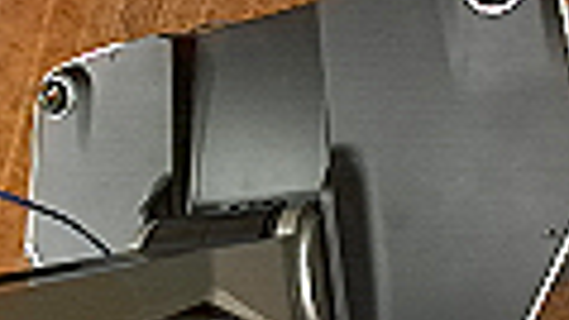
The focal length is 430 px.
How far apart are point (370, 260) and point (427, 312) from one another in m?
0.067

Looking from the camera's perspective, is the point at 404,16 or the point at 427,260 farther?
the point at 404,16

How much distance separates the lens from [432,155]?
390 millimetres

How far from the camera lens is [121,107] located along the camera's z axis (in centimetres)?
54.4

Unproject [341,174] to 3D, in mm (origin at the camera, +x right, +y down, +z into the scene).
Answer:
(55, 14, 409)

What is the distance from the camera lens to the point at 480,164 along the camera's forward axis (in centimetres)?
37.5

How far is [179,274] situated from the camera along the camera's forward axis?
255 millimetres

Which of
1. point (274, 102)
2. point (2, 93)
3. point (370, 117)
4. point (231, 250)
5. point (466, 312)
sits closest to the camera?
point (231, 250)

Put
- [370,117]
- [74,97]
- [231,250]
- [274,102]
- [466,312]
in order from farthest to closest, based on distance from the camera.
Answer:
[74,97]
[274,102]
[370,117]
[466,312]
[231,250]

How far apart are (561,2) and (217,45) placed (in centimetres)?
38.2

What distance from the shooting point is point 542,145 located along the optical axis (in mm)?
361

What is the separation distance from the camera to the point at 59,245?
0.549m

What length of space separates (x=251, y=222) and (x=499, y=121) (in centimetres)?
24.1

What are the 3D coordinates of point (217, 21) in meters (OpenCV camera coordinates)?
(-0.119, -0.252, 0.809)

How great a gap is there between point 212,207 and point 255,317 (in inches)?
8.23

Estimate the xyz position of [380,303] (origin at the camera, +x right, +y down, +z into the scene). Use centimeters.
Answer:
(8.5, 12.8, 37.2)

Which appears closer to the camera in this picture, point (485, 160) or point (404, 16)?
point (485, 160)

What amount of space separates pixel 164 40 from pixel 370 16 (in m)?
0.252

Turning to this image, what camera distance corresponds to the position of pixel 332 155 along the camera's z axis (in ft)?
1.382

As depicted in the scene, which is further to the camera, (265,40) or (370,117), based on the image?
(265,40)

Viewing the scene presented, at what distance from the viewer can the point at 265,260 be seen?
33.2 centimetres

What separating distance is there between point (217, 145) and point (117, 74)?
15.8 centimetres

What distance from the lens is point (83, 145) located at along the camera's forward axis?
55.5 cm
